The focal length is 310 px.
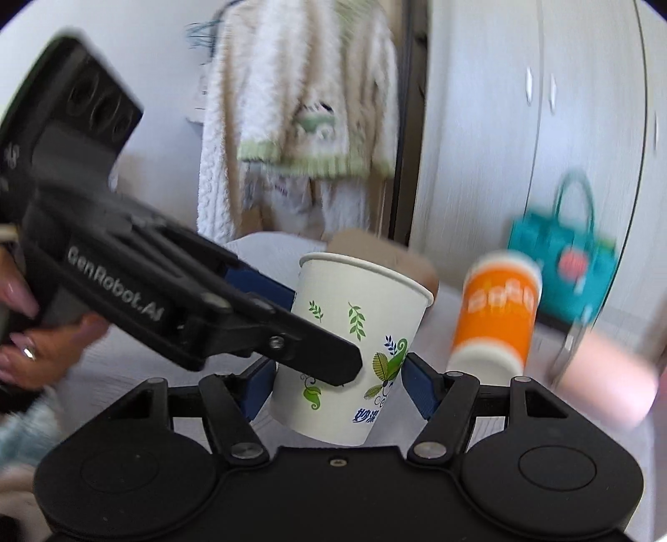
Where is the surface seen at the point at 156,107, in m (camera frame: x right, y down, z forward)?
(-0.799, -0.813, 1.033)

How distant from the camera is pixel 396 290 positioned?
12.1 centimetres

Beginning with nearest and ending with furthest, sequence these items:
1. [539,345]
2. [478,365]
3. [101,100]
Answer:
[101,100], [478,365], [539,345]

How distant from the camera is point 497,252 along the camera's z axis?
880mm

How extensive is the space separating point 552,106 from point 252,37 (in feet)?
3.04

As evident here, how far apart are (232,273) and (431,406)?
137 millimetres

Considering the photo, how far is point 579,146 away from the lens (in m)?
0.61

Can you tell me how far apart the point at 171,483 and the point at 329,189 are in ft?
3.61

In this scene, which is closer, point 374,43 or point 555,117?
point 555,117

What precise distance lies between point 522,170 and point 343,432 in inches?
36.30

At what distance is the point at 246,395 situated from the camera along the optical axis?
0.10m

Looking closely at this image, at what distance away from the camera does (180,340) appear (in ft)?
0.24

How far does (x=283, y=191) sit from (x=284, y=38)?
80.1 cm

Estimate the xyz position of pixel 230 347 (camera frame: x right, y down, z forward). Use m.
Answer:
(-0.030, 0.017, 0.085)

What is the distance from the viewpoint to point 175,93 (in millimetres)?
1064

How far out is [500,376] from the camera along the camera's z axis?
0.635 ft

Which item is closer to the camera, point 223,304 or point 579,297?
point 223,304

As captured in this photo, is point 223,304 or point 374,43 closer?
point 223,304

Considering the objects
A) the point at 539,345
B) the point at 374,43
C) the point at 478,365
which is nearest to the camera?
the point at 478,365

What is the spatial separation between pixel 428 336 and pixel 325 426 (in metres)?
0.20

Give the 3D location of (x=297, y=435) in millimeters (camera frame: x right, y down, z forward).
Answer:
(-25, 96, 187)

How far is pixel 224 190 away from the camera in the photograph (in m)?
0.89

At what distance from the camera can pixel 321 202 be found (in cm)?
135.3
